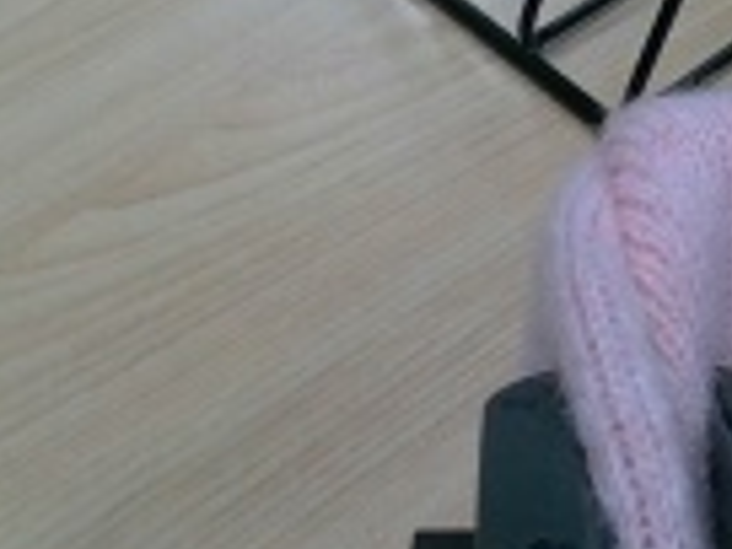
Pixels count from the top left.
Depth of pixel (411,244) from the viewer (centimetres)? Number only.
23.0
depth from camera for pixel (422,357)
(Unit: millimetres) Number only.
215
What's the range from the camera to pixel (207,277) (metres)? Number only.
0.233
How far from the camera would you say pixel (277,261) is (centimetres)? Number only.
23.2
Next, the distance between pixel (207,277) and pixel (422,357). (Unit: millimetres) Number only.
46
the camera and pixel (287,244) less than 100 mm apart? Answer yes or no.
No.
